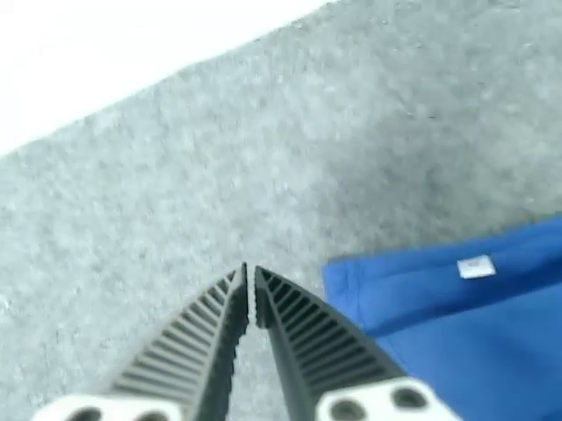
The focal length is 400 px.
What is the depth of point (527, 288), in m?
0.198
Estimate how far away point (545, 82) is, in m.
0.219
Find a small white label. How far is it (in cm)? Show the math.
Pixel: (476, 267)
Edge pixels: (459, 271), (492, 264)
Size in pixels = sqrt((492 - 459)^2 + (271 - 264)^2) = 34 px
Real size: about 1.7 cm
Distance = focal length * real size / size in pixels = 400 * 1.7 / 34 = 20.0 cm
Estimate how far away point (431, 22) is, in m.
0.248
